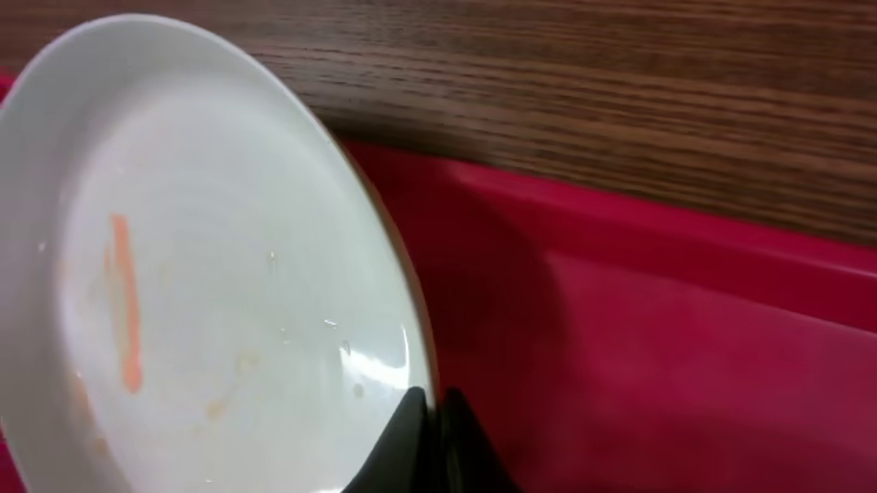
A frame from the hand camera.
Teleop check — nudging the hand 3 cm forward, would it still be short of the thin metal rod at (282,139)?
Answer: I don't see any thin metal rod in this image.
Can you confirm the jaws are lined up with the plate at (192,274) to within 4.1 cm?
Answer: no
